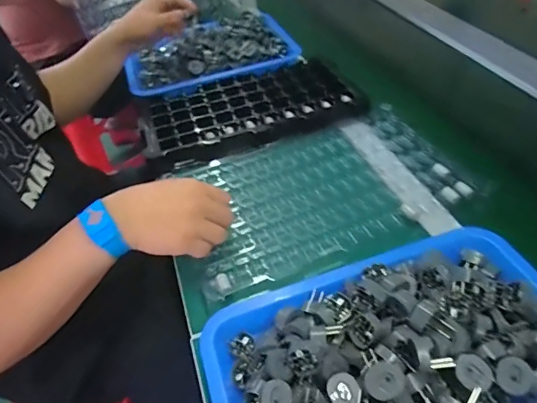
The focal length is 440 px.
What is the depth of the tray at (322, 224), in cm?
56.8
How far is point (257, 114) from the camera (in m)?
0.728
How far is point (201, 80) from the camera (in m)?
0.837
